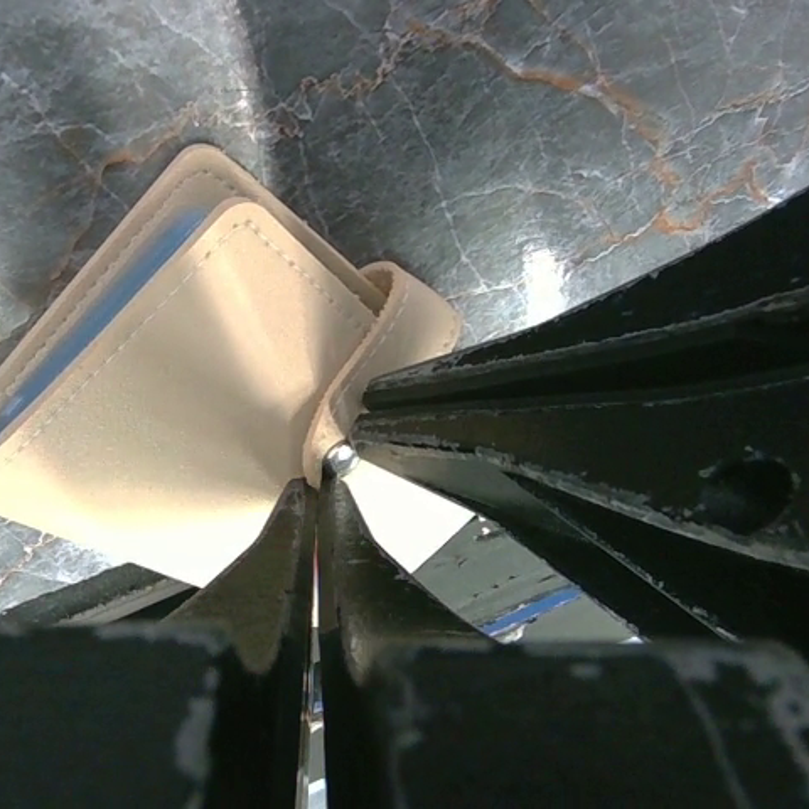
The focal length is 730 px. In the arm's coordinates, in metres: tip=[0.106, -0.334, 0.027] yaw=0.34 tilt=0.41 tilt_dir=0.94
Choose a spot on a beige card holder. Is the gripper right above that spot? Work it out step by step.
Beige card holder: pixel (198, 408)
Going straight down, the gripper lands at: (286, 436)
Gap right in the image ≈ -0.021 m
Gap up in the image ≈ 0.025 m
Image right, in the arm's axes = (cos(yaw), sin(yaw)) = (cos(0.34), sin(0.34)) = (0.943, 0.333)
Image up, in the arm's axes = (-sin(yaw), cos(yaw)) = (-0.333, 0.943)
Move = gap right × image right + gap up × image up = -0.021 × (0.943, 0.333) + 0.025 × (-0.333, 0.943) = (-0.028, 0.017) m
Goal = tip + move = (0.106, -0.334) + (-0.028, 0.017) = (0.078, -0.317) m
Length of the move = √((-0.028)² + 0.017²) = 0.033 m
Lined up (within 0.02 m)? 0.033 ≥ 0.02, so no
